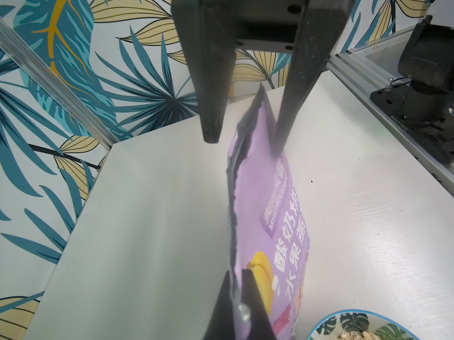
Give the sideways, vertical and forward/back distances from the fingertips to the bowl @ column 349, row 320.
Right 110 mm, down 124 mm, forward 42 mm.

